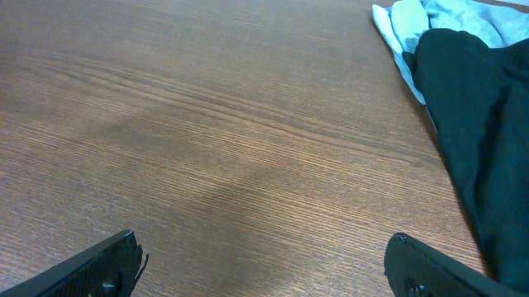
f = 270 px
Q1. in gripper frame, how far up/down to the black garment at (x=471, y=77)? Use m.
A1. 0.023 m up

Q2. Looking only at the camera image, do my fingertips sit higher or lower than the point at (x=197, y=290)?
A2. higher

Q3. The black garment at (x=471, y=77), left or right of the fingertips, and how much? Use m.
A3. 0.221 m to the right

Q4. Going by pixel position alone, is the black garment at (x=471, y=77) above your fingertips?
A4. yes

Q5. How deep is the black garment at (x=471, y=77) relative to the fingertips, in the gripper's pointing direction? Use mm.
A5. around 217 mm

